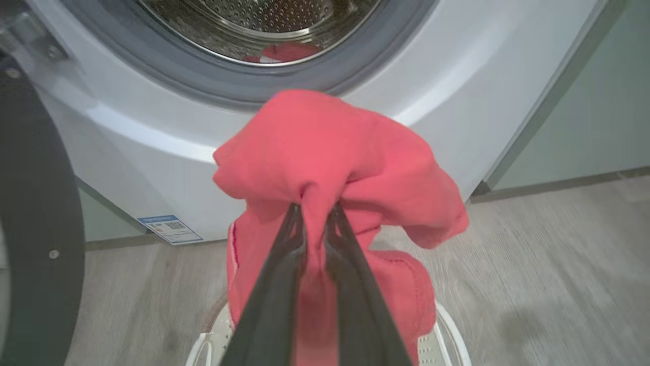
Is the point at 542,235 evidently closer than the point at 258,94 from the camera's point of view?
No

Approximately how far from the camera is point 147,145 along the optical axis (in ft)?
0.946

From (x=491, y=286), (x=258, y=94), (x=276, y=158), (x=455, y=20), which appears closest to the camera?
(x=276, y=158)

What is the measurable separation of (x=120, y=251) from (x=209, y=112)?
52.4 cm

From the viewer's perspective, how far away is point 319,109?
9.5 cm

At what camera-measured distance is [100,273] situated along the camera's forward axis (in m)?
0.548

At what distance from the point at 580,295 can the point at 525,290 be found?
0.096 metres

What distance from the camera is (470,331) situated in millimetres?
399

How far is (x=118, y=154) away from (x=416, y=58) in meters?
0.359

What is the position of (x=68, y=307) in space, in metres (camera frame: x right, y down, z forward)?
(-0.242, 0.125, 0.221)

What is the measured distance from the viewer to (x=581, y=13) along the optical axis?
0.206 meters

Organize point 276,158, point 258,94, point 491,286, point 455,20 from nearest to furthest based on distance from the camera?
point 276,158
point 455,20
point 258,94
point 491,286

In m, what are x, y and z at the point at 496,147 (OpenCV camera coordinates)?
(0.246, -0.040, 0.351)

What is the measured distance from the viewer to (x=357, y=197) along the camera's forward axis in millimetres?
93

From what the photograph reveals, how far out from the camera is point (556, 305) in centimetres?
40.7

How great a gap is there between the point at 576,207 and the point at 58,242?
2.767ft

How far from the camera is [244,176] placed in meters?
0.099

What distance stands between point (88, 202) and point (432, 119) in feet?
1.715

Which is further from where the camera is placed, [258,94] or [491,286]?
[491,286]

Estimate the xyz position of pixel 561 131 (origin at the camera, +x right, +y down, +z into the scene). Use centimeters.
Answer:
(34.2, -6.4, 34.6)

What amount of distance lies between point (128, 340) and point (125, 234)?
0.202 meters

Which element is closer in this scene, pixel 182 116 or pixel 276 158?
pixel 276 158

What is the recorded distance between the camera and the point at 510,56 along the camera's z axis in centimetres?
23.7
